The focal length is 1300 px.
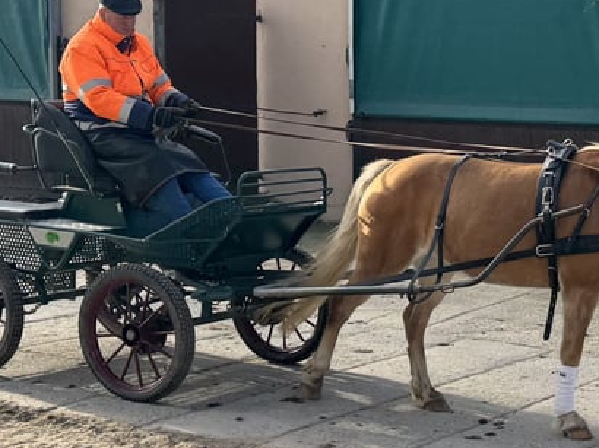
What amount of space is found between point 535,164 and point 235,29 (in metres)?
7.66

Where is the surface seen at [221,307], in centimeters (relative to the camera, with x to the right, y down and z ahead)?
(-60, 64, 1002)

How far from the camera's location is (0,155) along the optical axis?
645 inches

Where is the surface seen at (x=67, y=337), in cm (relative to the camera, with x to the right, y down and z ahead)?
(-158, 78, 898)

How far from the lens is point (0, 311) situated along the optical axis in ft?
26.0

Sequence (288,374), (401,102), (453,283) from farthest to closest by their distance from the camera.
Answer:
(401,102), (288,374), (453,283)

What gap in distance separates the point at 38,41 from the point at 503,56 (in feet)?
19.8

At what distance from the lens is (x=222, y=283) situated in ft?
24.3

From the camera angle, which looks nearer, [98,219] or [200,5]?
[98,219]

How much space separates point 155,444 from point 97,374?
3.13ft

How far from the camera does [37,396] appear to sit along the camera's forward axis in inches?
291

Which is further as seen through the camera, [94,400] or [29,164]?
[29,164]

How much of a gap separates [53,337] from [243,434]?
9.05 ft

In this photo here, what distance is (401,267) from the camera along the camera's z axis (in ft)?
23.4

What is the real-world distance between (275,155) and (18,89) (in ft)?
11.7

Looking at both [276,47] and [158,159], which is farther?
[276,47]

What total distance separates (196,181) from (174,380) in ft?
4.23

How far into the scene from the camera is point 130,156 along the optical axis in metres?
7.46

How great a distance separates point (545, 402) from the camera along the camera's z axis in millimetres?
7291

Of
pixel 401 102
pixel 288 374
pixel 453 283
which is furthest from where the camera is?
pixel 401 102

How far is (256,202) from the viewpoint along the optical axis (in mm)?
7601

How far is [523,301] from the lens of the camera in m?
10.5

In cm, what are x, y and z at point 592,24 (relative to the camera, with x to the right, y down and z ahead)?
(282, -193, 1236)
